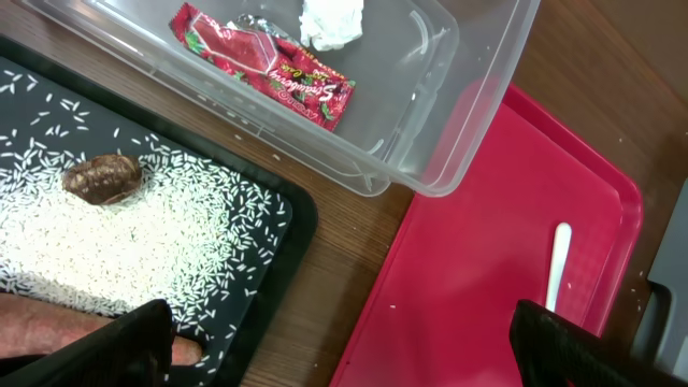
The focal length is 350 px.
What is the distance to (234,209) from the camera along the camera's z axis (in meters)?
0.271

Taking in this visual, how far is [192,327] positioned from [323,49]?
236 millimetres

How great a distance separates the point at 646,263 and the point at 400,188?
0.377 m

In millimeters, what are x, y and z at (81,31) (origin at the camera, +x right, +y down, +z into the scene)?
(-179, -111, 235)

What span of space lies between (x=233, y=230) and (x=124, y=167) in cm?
8.7

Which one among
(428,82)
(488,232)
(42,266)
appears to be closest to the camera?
(42,266)

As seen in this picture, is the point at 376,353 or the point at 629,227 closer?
the point at 376,353

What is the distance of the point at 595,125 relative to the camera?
1.332 feet

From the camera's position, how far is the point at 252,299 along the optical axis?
279 millimetres

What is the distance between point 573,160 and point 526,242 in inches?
4.41

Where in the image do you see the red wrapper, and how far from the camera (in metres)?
(269, 66), 0.264 metres

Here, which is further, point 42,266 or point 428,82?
point 428,82

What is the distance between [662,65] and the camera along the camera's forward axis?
0.444m

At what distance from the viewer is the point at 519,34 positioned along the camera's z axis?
0.765ft

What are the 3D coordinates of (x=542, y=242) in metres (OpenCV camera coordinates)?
(0.218, 0.053, 0.382)

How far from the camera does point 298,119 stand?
190mm

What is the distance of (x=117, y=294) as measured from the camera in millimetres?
245

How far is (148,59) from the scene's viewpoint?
246 mm
